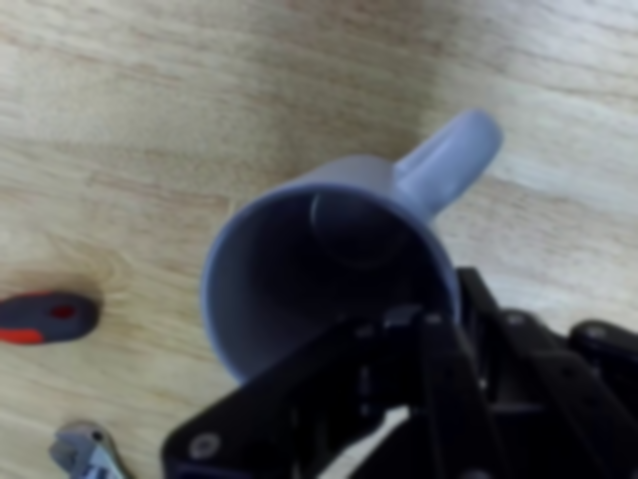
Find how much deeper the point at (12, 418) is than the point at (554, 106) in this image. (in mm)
about 112 millimetres

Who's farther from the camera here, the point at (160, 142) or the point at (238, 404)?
the point at (160, 142)

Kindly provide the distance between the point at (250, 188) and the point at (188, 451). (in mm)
about 211 millimetres

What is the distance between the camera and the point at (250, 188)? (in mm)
about 284 millimetres

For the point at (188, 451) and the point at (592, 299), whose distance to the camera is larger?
the point at (592, 299)

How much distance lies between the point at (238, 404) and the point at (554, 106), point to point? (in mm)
about 228 millimetres

